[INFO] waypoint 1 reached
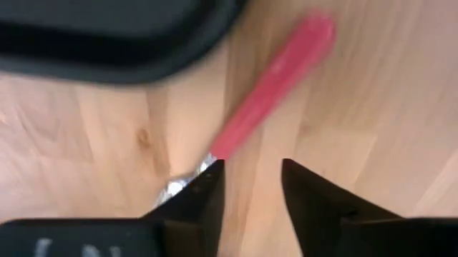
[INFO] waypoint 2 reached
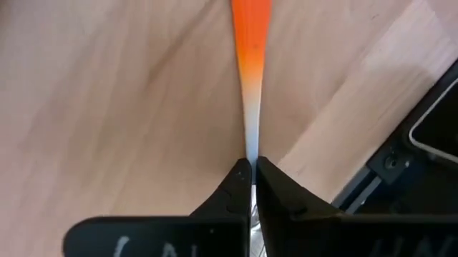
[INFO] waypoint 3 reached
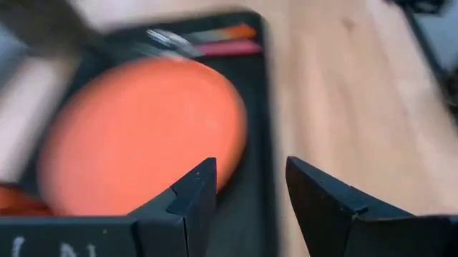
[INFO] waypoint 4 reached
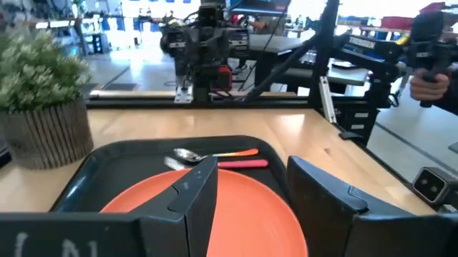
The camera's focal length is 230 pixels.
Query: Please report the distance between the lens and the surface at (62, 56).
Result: 38.3 cm
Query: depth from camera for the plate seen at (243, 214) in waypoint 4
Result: 32.6 cm
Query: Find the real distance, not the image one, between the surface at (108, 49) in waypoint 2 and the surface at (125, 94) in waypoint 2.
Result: 1.6 cm
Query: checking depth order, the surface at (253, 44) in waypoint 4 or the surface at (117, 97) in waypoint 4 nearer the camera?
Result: the surface at (117, 97) in waypoint 4
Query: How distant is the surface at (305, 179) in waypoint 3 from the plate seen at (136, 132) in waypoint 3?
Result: 28.3 cm
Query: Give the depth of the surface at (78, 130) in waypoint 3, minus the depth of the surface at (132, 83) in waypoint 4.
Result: -335.1 cm
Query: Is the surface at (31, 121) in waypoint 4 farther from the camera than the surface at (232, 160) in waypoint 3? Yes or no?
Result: yes
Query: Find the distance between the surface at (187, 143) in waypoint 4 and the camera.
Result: 49.7 cm
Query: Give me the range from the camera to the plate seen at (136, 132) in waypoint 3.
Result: 31.7 cm
